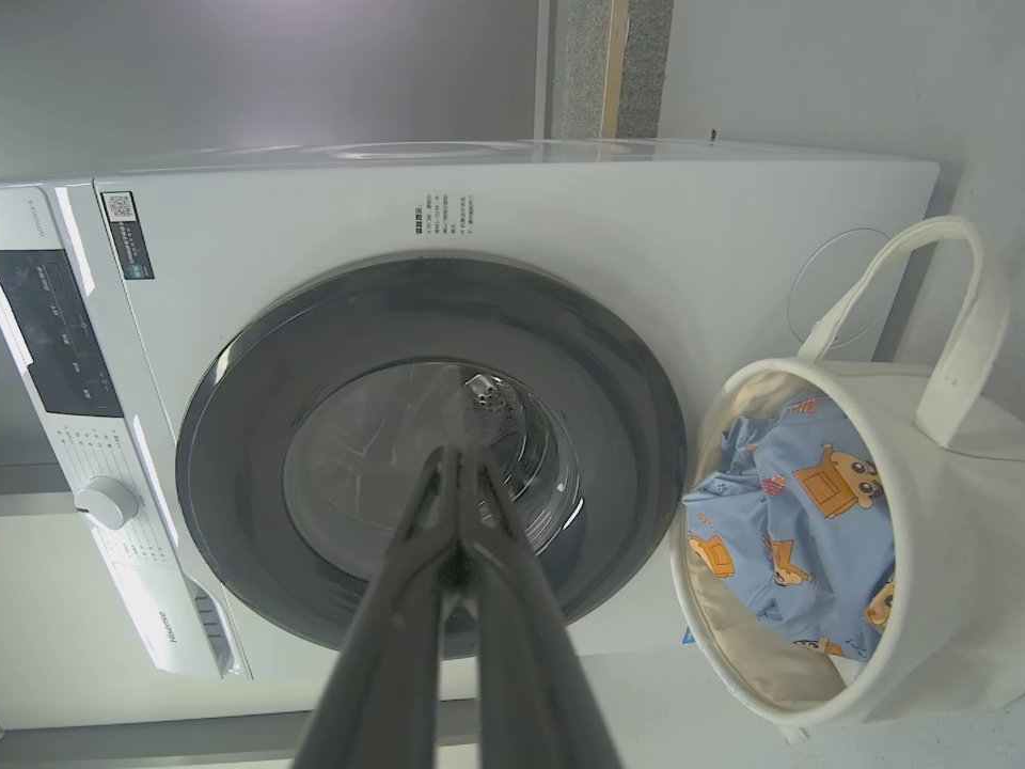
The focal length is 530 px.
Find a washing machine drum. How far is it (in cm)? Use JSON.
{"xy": [435, 350], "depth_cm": 44.5}
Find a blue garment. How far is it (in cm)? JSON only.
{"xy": [790, 524], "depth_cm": 38.9}
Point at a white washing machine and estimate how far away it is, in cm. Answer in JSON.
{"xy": [292, 313], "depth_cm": 39.3}
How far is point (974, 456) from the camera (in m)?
0.312
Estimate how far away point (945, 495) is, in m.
0.303
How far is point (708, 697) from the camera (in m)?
0.917
